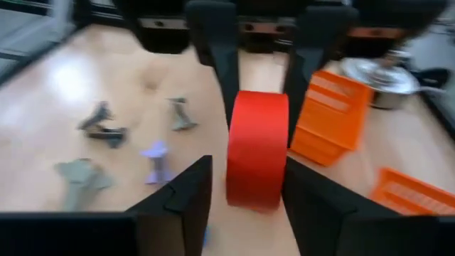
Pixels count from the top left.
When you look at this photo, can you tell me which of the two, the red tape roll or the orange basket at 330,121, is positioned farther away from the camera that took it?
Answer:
The orange basket
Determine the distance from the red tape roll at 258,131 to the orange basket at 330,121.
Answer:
313 mm
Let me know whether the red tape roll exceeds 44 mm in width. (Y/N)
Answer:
N
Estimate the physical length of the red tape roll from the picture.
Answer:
53 mm
